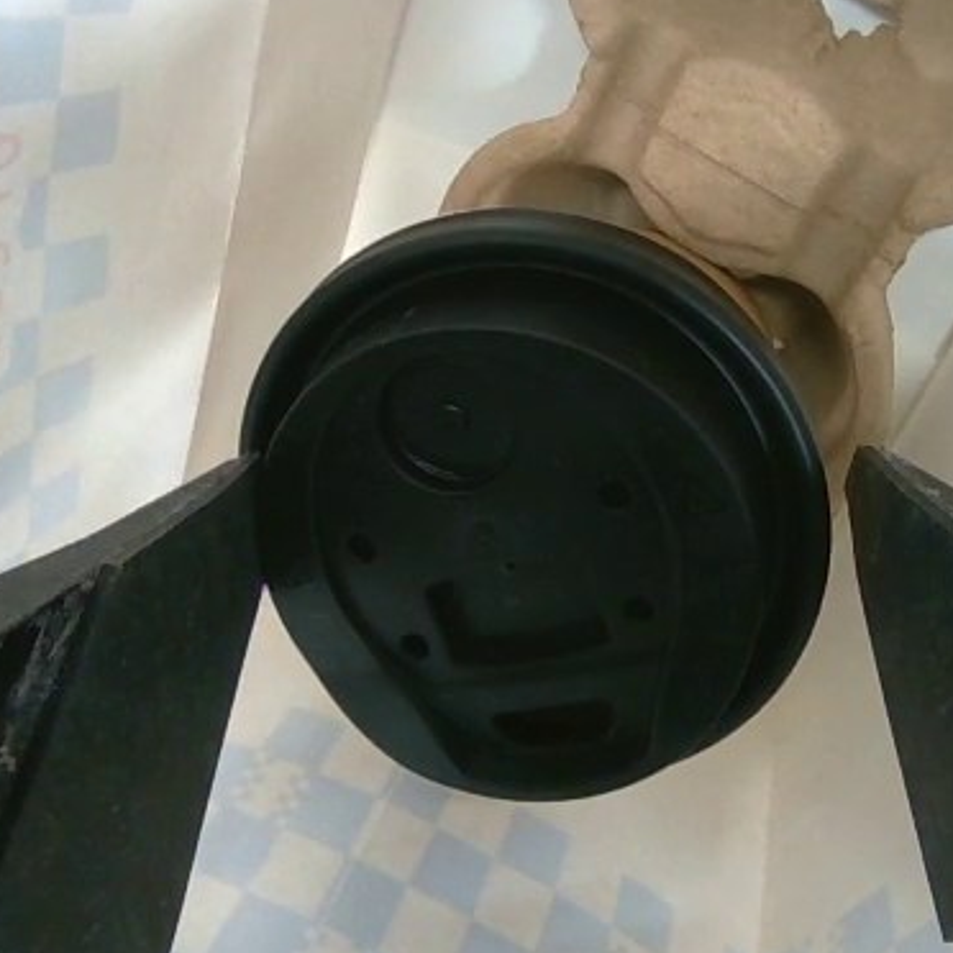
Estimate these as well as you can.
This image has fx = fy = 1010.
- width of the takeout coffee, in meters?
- 0.078 m.
